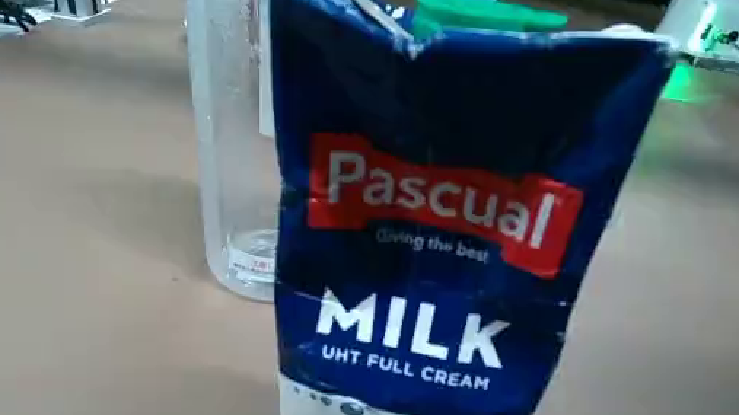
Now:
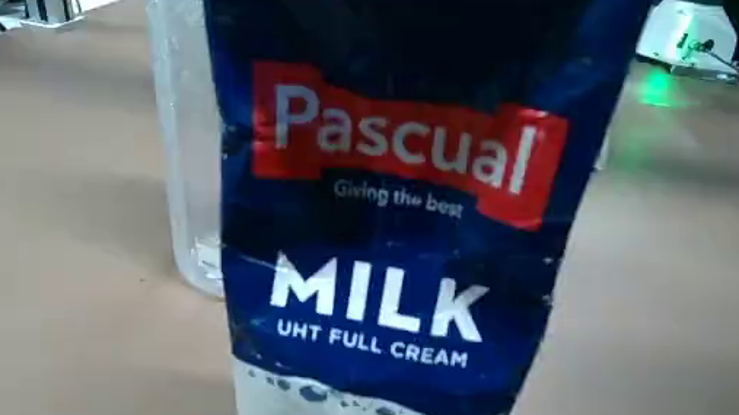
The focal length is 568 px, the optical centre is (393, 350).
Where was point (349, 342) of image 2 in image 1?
[384, 366]
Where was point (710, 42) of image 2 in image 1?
[734, 34]
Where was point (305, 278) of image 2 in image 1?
[347, 310]
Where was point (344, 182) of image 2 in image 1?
[385, 230]
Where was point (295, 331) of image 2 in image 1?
[337, 355]
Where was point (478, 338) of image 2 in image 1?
[499, 365]
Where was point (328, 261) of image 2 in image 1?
[368, 296]
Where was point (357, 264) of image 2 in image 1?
[394, 299]
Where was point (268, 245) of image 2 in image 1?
[317, 282]
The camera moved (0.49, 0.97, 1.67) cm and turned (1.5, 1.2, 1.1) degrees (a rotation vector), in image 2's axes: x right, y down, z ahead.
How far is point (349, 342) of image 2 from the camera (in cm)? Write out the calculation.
In image 1: (384, 366)
Lens distortion: small
With the camera's turn undone = (384, 366) rotated by (-1.5, -1.2, -1.1) degrees = (373, 381)
Shift in y = 381 - 342 = 39 px
Pixels from centre = 381 - 350 = 31 px
Depth = (focal length × move down - pixels from centre × move ahead) / shift = (568 × 0.97 - 31 × 1.67) / 39 = (550.96 - 51.77) / 39 = 499.19 / 39 = 12.8 cm
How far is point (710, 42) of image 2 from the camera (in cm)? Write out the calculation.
In image 1: (734, 34)
Lens distortion: small
With the camera's turn undone = (734, 34) rotated by (-1.5, -1.2, -1.1) degrees = (708, 51)
Shift in y = 51 - 42 = 9 px, too small to triangulate
Depth ≈ 110.2 cm
